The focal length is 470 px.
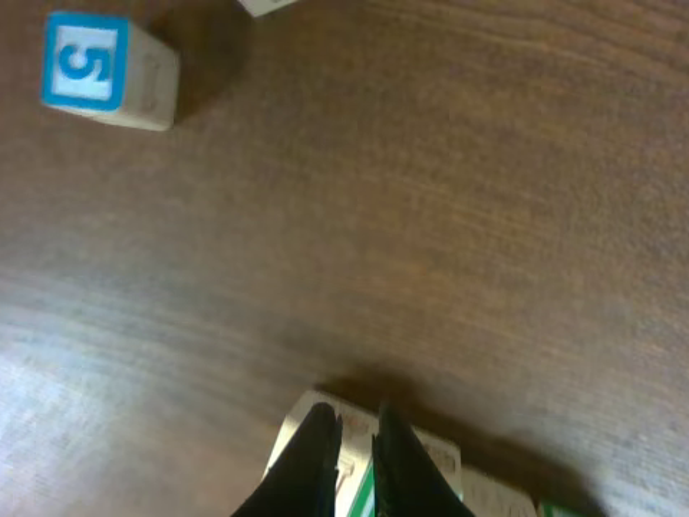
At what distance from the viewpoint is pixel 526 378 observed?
0.538 ft

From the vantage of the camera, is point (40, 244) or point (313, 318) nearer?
point (313, 318)

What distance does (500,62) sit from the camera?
0.522 ft

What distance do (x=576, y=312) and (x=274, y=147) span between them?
12.4 cm

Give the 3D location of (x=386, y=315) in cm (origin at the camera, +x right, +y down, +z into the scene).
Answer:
(1.6, 2.1, 17.2)

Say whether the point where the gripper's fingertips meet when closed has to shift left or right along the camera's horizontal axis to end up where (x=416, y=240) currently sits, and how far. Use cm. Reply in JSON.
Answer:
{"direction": "right", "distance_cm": 2.5}

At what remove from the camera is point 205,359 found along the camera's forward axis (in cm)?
18.8

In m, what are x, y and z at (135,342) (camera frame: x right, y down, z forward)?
(-0.086, 0.035, 0.194)

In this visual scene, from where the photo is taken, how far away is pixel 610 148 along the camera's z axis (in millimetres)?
154

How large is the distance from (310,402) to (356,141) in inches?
3.87

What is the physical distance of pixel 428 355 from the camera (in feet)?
0.558

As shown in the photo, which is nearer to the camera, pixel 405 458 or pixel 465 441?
pixel 405 458

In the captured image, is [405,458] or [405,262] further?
[405,262]

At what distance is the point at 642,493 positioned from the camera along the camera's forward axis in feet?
0.520

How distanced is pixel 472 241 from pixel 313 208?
0.195 feet

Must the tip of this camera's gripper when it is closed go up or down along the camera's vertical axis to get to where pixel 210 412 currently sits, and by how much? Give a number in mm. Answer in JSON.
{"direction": "down", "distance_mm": 28}

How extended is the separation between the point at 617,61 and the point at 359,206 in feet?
0.326

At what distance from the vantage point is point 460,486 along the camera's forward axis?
158mm

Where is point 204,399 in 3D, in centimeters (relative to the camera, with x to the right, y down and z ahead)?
(-5.6, 5.7, 18.9)

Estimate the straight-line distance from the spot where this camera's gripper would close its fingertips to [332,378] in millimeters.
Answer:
84

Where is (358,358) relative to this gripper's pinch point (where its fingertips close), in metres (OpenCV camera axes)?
(0.004, 0.003, 0.081)

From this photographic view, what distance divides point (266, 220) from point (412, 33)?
86 mm

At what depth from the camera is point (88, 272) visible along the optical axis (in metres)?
0.196

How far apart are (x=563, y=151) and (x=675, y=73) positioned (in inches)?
1.65

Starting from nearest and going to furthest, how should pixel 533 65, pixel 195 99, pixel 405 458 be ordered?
pixel 405 458 → pixel 533 65 → pixel 195 99

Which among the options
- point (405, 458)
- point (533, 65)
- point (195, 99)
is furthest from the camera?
point (195, 99)

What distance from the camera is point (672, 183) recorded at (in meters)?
0.151
